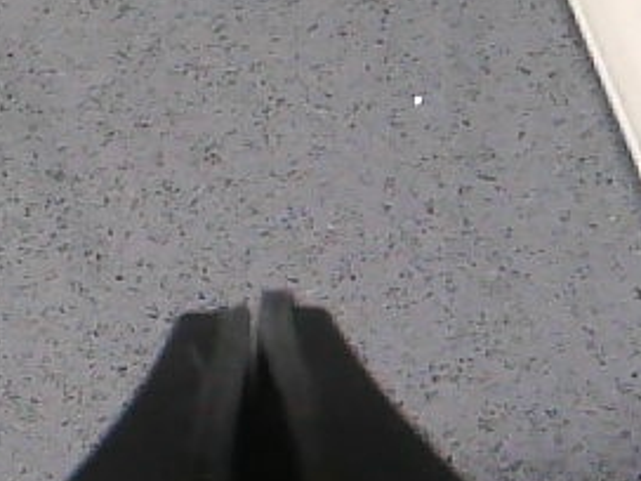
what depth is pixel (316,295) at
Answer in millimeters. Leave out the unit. 413
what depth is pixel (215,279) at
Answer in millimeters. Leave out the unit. 421
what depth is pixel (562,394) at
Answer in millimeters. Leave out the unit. 384
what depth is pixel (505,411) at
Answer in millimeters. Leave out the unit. 384
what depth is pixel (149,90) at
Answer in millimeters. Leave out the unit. 464
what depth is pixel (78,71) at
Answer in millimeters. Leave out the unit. 474
